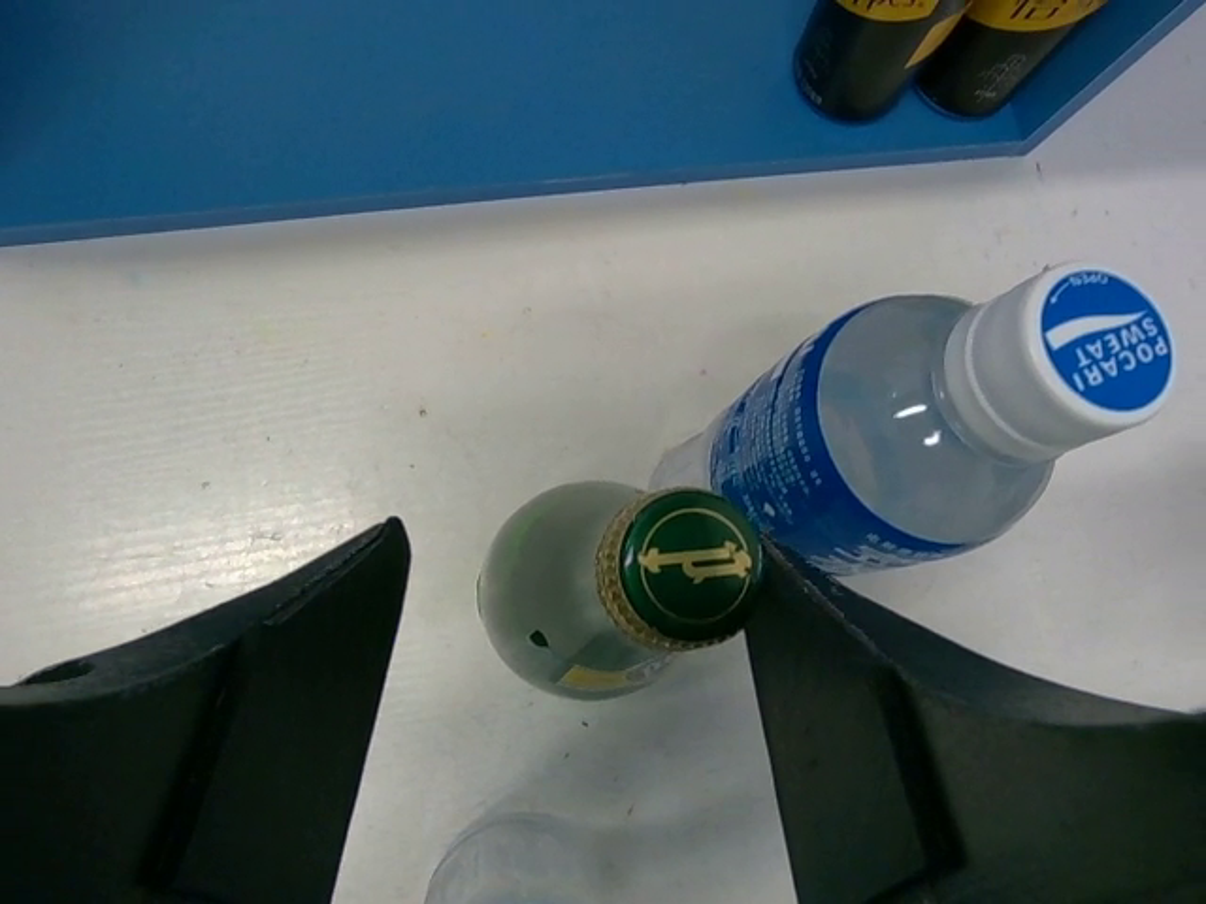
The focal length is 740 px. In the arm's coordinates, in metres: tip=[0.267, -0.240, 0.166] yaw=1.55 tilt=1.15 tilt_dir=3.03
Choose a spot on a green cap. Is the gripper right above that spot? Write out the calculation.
Green cap: pixel (681, 554)
Where the gripper would land: (570, 544)
Offset right in the picture ≈ 0.013 m
Offset up in the picture ≈ -0.006 m
Picture right, in the arm's axes = (cos(yaw), sin(yaw)) = (cos(1.55), sin(1.55)) = (0.021, 1.000)
Picture up, in the arm's axes = (-sin(yaw), cos(yaw)) = (-1.000, 0.021)
Move = offset right × picture right + offset up × picture up = 0.013 × (0.021, 1.000) + (-0.006) × (-1.000, 0.021) = (0.006, 0.013) m
New position = tip + move = (0.267, -0.240) + (0.006, 0.013) = (0.273, -0.227) m
Distance to move = √(0.006² + 0.013²) = 0.014 m
Lined up (within 0.02 m)? 0.014 < 0.02, so yes
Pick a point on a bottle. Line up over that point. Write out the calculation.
Bottle: pixel (911, 432)
Where the gripper would land: (570, 544)
Offset right in the picture ≈ 0.064 m
Offset up in the picture ≈ 0.021 m
Picture right, in the arm's axes = (cos(yaw), sin(yaw)) = (cos(1.55), sin(1.55)) = (0.021, 1.000)
Picture up, in the arm's axes = (-sin(yaw), cos(yaw)) = (-1.000, 0.021)
Move = offset right × picture right + offset up × picture up = 0.064 × (0.021, 1.000) + 0.021 × (-1.000, 0.021) = (-0.020, 0.064) m
New position = tip + move = (0.267, -0.240) + (-0.020, 0.064) = (0.247, -0.176) m
Distance to move = √((-0.020)² + 0.064²) = 0.067 m
Lined up already (within 0.02 m)? 0.067 ≥ 0.02, so no
